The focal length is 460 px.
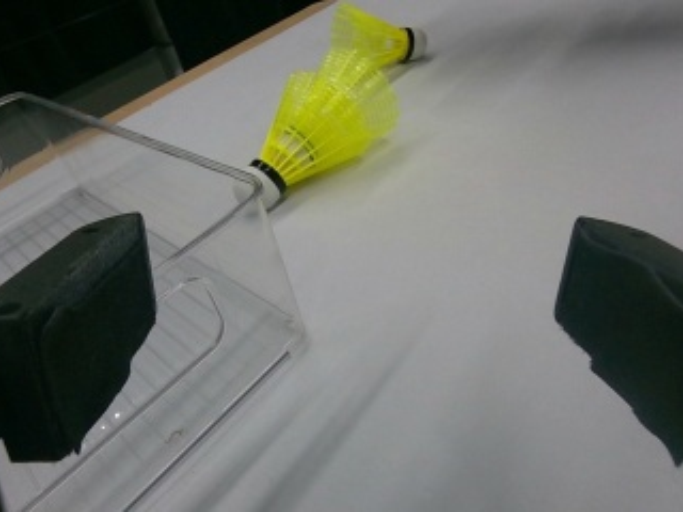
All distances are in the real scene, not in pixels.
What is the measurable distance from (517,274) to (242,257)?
0.125 m

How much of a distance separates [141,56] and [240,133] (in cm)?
165.1

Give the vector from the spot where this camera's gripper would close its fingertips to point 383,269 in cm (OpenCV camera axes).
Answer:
(1.5, 0.5, 11.3)

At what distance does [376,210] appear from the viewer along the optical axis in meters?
0.262

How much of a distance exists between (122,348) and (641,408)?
0.089 metres

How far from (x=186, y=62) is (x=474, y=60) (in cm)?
165.6

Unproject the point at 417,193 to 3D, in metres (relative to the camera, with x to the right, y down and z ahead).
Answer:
(0.043, -0.036, 0.267)

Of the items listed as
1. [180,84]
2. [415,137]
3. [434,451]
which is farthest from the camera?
[180,84]

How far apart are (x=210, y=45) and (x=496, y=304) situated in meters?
1.914

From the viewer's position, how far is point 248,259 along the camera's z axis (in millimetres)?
152

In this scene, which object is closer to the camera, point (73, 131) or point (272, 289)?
point (272, 289)

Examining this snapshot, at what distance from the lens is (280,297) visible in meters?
0.176

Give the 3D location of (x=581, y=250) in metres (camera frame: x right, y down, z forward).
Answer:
(0.043, -0.001, 0.085)

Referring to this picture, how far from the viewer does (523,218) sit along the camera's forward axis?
0.236 meters

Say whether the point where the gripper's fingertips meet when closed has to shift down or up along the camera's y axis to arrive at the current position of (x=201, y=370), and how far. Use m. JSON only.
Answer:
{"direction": "down", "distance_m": 0.039}

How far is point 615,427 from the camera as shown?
0.151m

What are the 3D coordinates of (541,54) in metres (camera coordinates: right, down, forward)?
(0.165, -0.168, 0.390)

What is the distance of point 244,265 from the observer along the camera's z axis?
15.2 centimetres

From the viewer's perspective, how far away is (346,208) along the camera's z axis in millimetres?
268

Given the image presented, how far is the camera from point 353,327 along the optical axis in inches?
7.92

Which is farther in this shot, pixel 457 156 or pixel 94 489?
pixel 457 156

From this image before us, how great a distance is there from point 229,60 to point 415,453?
508mm

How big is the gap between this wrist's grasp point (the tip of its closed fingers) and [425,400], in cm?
8.1

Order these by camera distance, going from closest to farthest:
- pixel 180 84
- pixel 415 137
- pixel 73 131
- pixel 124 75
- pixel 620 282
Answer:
pixel 620 282 < pixel 73 131 < pixel 415 137 < pixel 180 84 < pixel 124 75

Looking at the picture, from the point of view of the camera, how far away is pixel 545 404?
0.161m

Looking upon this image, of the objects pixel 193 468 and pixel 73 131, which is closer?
pixel 193 468

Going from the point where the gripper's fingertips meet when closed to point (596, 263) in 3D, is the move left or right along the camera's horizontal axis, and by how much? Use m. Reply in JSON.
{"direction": "right", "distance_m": 0.039}
